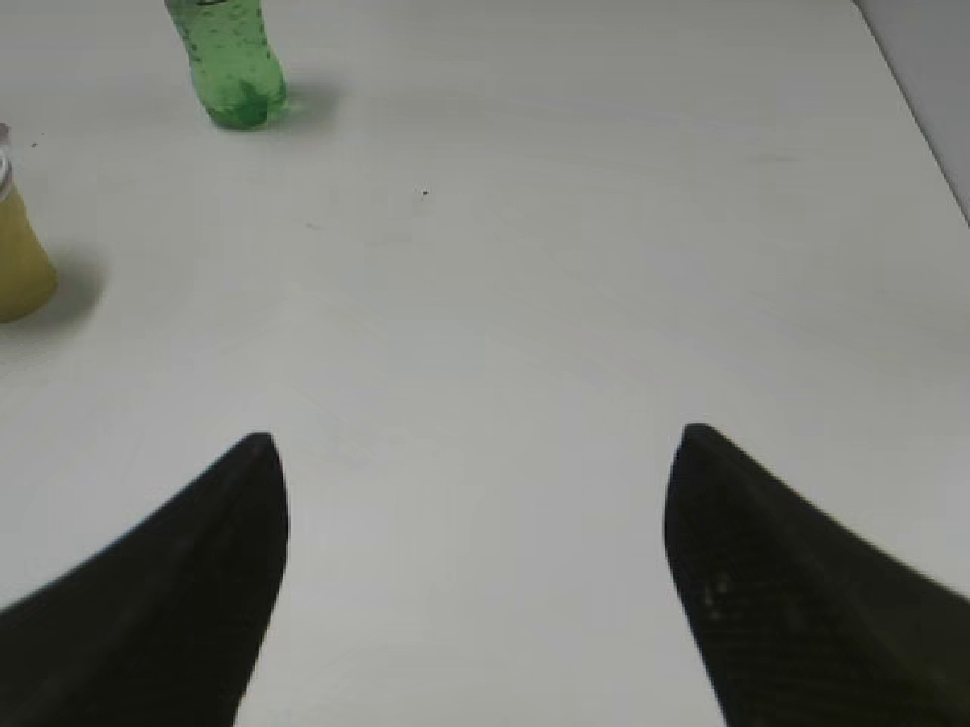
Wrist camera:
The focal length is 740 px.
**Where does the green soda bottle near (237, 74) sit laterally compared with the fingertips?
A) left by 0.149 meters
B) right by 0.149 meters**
A)

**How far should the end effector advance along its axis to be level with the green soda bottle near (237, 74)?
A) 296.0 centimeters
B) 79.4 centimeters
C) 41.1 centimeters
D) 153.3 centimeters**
C)

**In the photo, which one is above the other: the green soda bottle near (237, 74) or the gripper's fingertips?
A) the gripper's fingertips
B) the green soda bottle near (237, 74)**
B)

